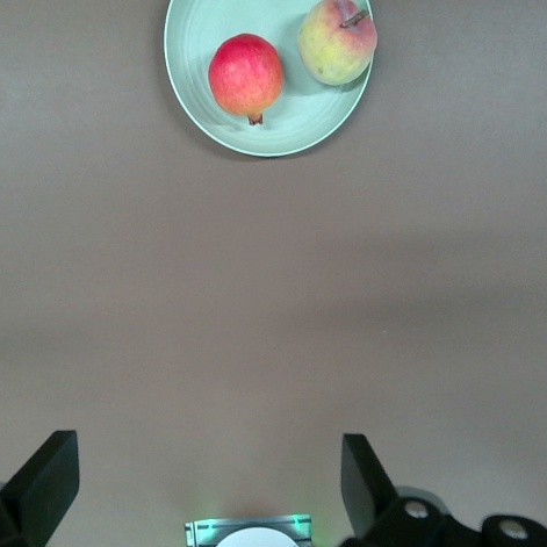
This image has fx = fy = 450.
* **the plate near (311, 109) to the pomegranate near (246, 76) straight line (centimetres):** 10.3
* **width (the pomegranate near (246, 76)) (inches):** 3.0
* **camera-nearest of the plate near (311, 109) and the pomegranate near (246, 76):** pomegranate
